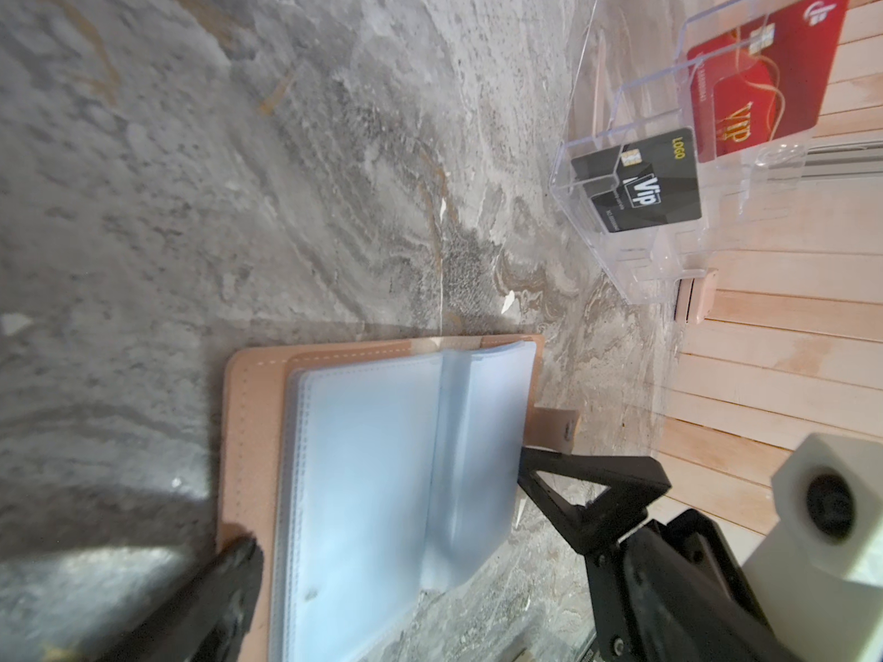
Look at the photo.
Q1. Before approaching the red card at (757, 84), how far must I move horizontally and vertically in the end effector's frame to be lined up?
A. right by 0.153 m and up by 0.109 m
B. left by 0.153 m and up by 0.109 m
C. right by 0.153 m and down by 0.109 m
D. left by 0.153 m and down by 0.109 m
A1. A

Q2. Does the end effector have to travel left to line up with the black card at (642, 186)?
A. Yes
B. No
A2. B

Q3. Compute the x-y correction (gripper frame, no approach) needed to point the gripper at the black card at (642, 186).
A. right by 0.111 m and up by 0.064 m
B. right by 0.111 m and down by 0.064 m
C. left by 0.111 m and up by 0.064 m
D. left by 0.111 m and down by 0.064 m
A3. A

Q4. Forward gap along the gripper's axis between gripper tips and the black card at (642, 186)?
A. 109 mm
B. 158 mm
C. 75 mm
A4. B

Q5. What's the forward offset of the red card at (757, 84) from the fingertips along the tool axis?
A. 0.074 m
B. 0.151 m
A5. B

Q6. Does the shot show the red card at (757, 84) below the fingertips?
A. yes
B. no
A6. B

